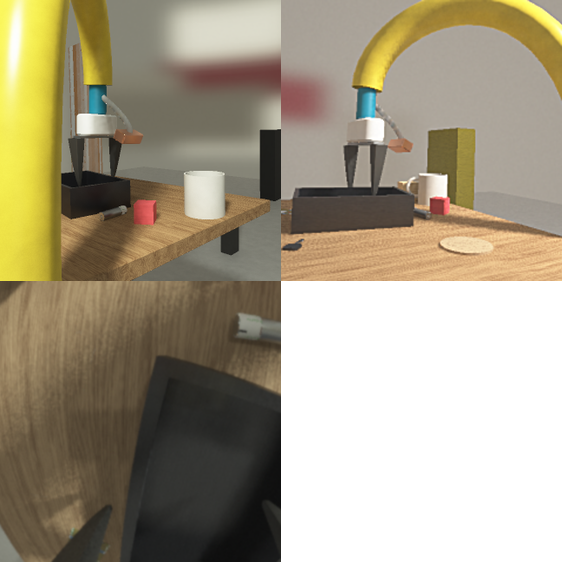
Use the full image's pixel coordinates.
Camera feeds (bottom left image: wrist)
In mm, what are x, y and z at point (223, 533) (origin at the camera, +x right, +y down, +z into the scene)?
(90, 127, 189)

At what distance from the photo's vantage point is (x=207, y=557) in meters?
0.208

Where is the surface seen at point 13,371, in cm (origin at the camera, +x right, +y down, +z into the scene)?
(-12.6, -5.1, 17.1)

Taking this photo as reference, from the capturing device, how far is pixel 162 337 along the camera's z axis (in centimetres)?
14.1

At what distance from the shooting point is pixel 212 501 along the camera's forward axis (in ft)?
0.578

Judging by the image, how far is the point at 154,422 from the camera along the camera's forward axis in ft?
0.312

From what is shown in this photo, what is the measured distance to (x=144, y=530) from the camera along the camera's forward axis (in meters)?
0.204

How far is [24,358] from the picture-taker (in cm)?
16.5

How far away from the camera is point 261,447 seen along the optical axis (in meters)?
0.150

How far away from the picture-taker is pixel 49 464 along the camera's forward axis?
19.7 centimetres

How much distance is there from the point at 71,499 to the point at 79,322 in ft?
0.579

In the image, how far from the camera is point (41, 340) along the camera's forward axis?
0.157 m

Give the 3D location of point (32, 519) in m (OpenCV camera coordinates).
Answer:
(-0.162, 0.129, 0.240)
